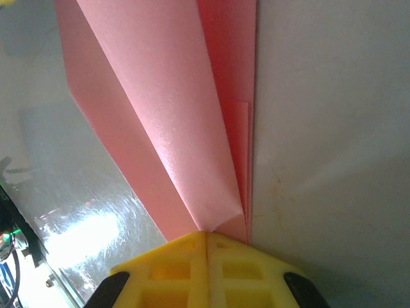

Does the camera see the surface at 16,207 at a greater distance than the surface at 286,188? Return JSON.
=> {"result": true}
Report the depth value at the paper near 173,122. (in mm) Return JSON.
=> {"result_mm": 81}
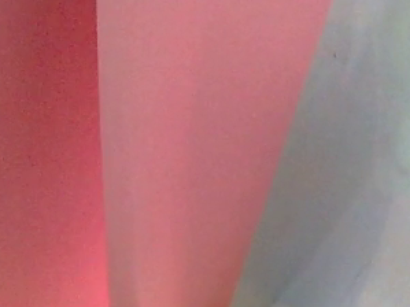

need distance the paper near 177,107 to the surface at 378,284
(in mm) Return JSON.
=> {"result_mm": 218}
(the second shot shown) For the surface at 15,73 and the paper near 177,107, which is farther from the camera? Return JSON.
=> {"result": "paper near 177,107"}
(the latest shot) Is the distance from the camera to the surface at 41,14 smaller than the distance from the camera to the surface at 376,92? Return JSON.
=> {"result": true}
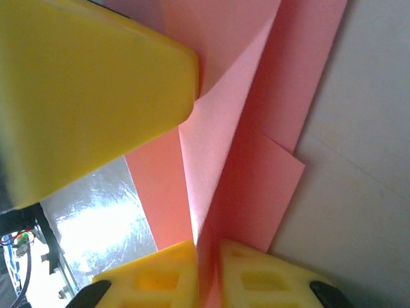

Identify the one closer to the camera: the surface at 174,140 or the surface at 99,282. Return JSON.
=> {"result": "surface at 99,282"}
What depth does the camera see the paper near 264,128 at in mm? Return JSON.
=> {"result_mm": 71}
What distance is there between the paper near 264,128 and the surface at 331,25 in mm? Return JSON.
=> {"result_mm": 28}
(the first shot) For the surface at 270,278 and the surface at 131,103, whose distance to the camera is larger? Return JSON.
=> {"result": "surface at 131,103"}
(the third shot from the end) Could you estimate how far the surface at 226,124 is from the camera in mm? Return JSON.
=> {"result_mm": 69}
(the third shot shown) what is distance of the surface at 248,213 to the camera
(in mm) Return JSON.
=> {"result_mm": 80}
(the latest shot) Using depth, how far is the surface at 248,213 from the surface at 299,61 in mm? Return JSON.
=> {"result_mm": 45}
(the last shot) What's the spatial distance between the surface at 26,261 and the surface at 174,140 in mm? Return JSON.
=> {"result_mm": 418}
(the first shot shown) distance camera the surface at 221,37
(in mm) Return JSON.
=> {"result_mm": 61}
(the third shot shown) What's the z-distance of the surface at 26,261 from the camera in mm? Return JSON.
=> {"result_mm": 392}
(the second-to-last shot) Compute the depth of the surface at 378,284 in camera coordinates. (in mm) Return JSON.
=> {"result_mm": 292}
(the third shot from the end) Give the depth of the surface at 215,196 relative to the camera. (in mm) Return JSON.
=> {"result_mm": 81}
